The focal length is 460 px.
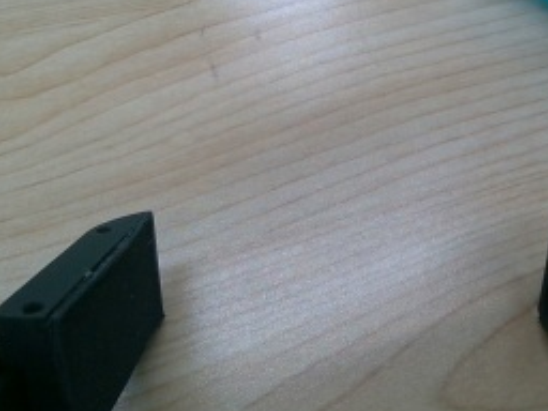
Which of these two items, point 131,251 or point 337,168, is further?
point 337,168

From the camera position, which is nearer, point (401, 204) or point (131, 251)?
point (131, 251)

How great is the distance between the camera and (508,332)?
0.310 feet

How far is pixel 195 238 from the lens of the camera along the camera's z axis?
0.110m

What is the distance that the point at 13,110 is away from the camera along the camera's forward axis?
0.435ft

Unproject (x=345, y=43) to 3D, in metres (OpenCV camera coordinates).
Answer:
(0.022, -0.048, 0.138)

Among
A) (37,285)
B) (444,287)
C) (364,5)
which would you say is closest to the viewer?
(37,285)

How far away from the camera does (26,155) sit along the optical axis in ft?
0.409

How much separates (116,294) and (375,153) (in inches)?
2.85

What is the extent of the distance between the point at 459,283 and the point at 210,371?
2.23 inches

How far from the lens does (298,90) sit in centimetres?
13.0

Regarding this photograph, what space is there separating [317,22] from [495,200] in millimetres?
76

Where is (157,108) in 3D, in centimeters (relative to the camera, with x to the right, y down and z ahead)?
(-3.2, -2.7, 13.0)

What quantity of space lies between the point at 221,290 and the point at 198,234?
1.5 cm

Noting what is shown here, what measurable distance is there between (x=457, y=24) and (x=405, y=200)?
0.066 meters

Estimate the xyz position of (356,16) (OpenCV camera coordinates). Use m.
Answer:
(0.026, -0.059, 0.143)

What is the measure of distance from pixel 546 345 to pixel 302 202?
0.062 m

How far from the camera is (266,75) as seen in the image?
13.3 cm

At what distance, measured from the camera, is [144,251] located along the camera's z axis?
83 mm

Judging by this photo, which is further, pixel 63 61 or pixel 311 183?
pixel 63 61

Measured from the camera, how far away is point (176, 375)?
0.313 feet

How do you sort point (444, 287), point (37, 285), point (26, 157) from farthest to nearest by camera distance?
point (26, 157), point (444, 287), point (37, 285)

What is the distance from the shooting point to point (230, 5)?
14.9 centimetres
